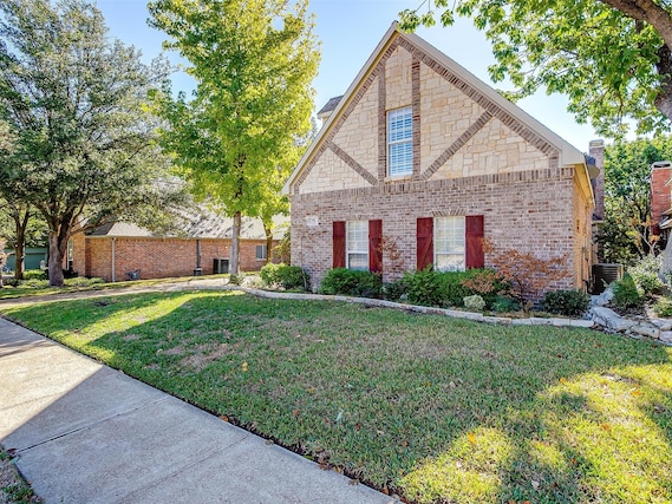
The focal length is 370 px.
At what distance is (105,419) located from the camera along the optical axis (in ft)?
13.6

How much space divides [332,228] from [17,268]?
1913 cm

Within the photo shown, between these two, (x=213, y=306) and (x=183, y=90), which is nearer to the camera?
(x=213, y=306)

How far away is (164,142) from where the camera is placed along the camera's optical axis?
13993mm

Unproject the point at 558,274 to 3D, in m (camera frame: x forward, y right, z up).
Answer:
(8.45, 5.10, -0.51)

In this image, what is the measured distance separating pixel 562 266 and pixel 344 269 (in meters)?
5.67

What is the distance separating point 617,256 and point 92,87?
1160 inches

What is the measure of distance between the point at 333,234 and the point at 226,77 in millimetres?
6964

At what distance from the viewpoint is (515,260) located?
8596 mm

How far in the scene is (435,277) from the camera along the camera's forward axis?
30.5ft

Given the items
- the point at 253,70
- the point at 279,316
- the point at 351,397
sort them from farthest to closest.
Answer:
the point at 253,70, the point at 279,316, the point at 351,397

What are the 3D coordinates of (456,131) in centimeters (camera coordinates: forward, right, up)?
(989, 322, 322)

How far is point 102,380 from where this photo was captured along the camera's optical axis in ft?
17.6

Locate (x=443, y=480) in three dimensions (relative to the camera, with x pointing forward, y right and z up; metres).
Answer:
(2.83, 0.82, -1.75)

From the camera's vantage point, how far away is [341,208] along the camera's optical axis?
1194cm

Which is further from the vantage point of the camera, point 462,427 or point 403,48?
point 403,48

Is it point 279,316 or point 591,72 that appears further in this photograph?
point 591,72

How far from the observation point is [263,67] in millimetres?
14033

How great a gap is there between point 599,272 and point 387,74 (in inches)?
463

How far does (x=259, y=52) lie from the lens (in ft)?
45.9

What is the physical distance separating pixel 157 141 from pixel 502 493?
1555 centimetres

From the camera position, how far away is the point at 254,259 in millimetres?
25302

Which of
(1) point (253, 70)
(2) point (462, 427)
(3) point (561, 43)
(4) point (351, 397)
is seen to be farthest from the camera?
(1) point (253, 70)
